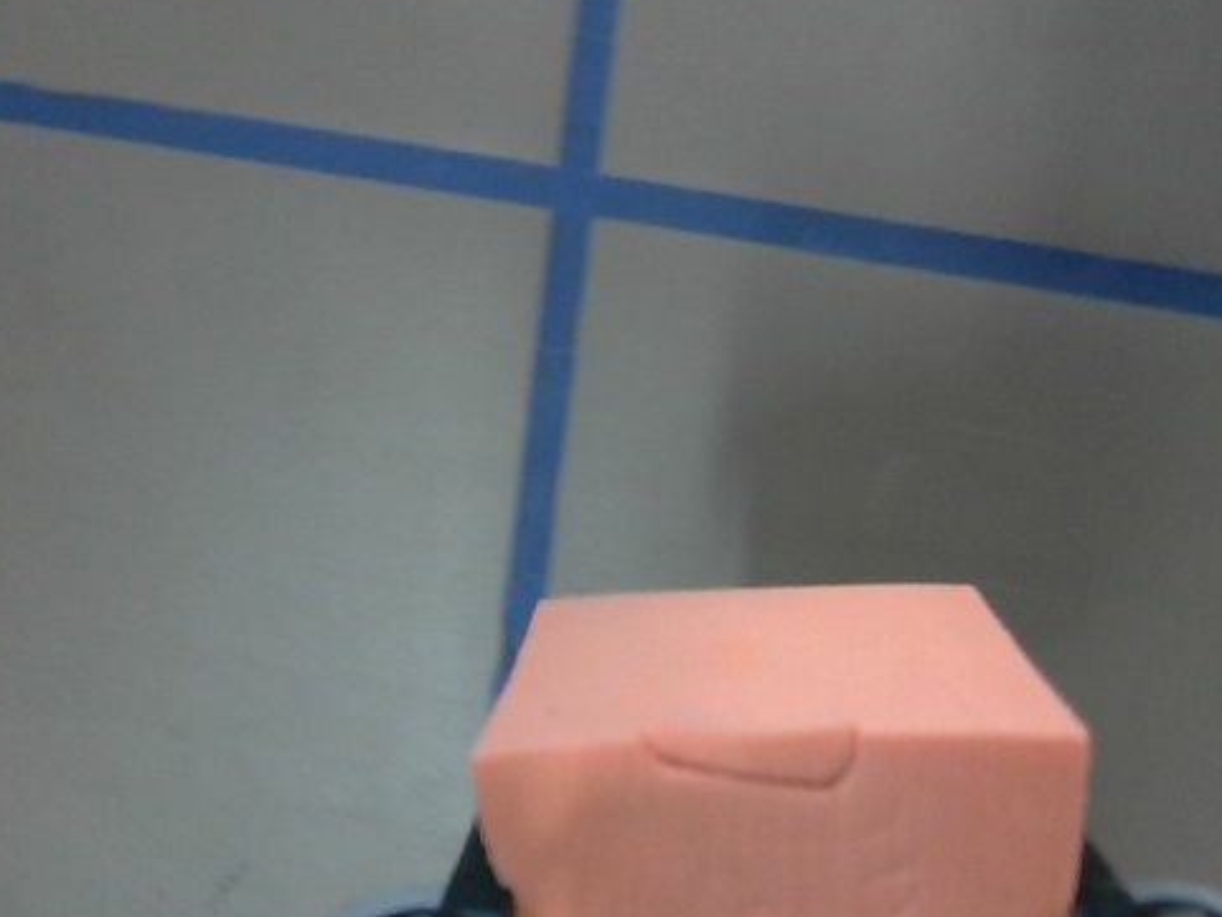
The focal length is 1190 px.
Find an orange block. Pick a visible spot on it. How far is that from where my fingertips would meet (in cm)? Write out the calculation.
Where the fingertips would meet: pixel (767, 818), depth ≈ 15.9 cm
Orange block: pixel (781, 814), depth ≈ 10.8 cm
Ahead = object depth - fingertip depth = 10.8 - 15.9 = -5.1 cm
Right of the fingertips ≈ -0.2 cm
Down from the fingertips ≈ -1.3 cm
Distance = sqrt(ahead^2 + right^2 + down^2) = sqrt((-5.1)^2 + (-0.2)^2 + (-1.3)^2) = 5.3 cm
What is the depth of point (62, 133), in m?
0.28
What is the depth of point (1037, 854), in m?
0.11
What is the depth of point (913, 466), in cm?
27.7
